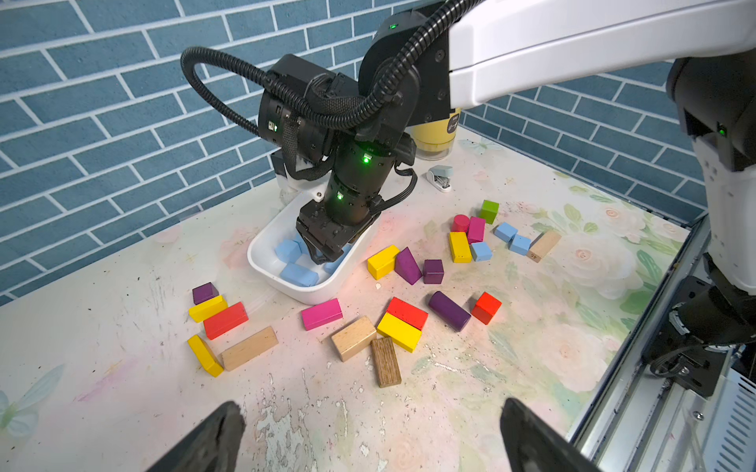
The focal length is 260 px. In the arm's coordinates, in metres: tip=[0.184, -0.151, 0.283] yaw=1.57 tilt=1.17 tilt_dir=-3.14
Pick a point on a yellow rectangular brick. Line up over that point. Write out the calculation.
Yellow rectangular brick: at (392, 328)
Spot straight below the gripper: (373, 464)
Gap right in the picture ≈ 0.030 m
Gap up in the picture ≈ 0.147 m
Picture right, in the arm's axes = (cos(yaw), sin(yaw)) = (cos(1.57), sin(1.57)) = (0.001, 1.000)
Picture up, in the arm's axes = (-sin(yaw), cos(yaw)) = (-1.000, 0.001)
Move = gap right × picture right + gap up × picture up = 0.030 × (0.001, 1.000) + 0.147 × (-1.000, 0.001) = (-0.147, 0.030) m
New position = tip + move = (0.184, -0.151) + (-0.147, 0.030) = (0.037, -0.121) m
Distance to move = √((-0.147)² + 0.030²) = 0.150 m
Lined up before moving (within 0.02 m)? 0.150 ≥ 0.02, so no
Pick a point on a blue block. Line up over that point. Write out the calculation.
Blue block: at (295, 274)
Spot straight below the gripper: (373, 464)
Gap right in the picture ≈ -0.130 m
Gap up in the picture ≈ 0.244 m
Picture right, in the arm's axes = (cos(yaw), sin(yaw)) = (cos(1.57), sin(1.57)) = (0.001, 1.000)
Picture up, in the arm's axes = (-sin(yaw), cos(yaw)) = (-1.000, 0.001)
Move = gap right × picture right + gap up × picture up = -0.130 × (0.001, 1.000) + 0.244 × (-1.000, 0.001) = (-0.244, -0.130) m
New position = tip + move = (0.184, -0.151) + (-0.244, -0.130) = (-0.060, -0.281) m
Distance to move = √((-0.244)² + (-0.130)²) = 0.276 m
Lined up before moving (within 0.02 m)? 0.276 ≥ 0.02, so no
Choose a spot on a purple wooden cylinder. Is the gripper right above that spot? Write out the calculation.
Purple wooden cylinder: at (442, 305)
Spot straight below the gripper: (373, 464)
Gap right in the picture ≈ 0.105 m
Gap up in the picture ≈ 0.175 m
Picture right, in the arm's axes = (cos(yaw), sin(yaw)) = (cos(1.57), sin(1.57)) = (0.001, 1.000)
Picture up, in the arm's axes = (-sin(yaw), cos(yaw)) = (-1.000, 0.001)
Move = gap right × picture right + gap up × picture up = 0.105 × (0.001, 1.000) + 0.175 × (-1.000, 0.001) = (-0.175, 0.105) m
New position = tip + move = (0.184, -0.151) + (-0.175, 0.105) = (0.009, -0.046) m
Distance to move = √((-0.175)² + 0.105²) = 0.204 m
Lined up (within 0.02 m)? 0.204 ≥ 0.02, so no
